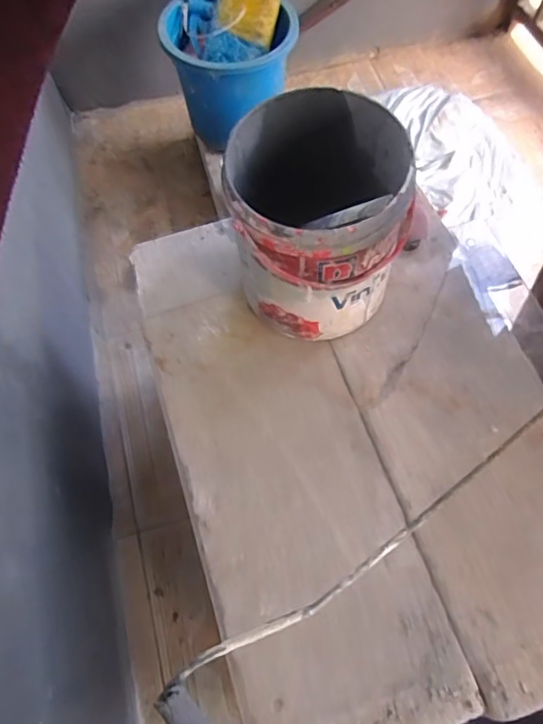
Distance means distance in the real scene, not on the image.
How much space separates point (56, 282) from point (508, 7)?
4.461 feet

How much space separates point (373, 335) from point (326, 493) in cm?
19.0

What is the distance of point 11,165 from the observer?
11.04 inches

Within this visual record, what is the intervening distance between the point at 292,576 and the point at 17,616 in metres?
0.28

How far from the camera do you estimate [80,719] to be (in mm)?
627

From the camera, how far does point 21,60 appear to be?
237mm

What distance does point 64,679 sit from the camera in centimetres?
61.5

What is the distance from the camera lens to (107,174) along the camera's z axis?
4.099 ft

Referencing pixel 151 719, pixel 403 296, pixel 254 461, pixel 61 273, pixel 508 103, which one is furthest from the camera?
pixel 508 103

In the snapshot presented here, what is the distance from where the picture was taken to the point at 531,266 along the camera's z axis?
111.6cm

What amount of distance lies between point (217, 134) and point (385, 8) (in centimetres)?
60.6

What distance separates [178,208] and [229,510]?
87.9 cm

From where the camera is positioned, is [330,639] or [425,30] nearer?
[330,639]

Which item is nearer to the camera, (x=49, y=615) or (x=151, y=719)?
(x=49, y=615)

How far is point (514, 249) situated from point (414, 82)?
2.022ft

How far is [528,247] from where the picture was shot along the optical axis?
110.3cm

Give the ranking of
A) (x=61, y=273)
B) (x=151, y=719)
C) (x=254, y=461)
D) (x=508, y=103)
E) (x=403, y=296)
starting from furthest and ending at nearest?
(x=508, y=103) → (x=61, y=273) → (x=151, y=719) → (x=403, y=296) → (x=254, y=461)

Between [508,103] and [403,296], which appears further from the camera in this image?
[508,103]

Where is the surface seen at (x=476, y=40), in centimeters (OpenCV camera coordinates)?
(55.3, -86.9, 140.7)

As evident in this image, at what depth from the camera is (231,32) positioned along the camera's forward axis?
38.15 inches

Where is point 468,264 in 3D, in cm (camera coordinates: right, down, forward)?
(24.2, -12.0, 64.1)

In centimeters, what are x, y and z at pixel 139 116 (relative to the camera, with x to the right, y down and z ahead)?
(-34.0, -63.6, 134.6)

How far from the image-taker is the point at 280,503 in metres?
0.53
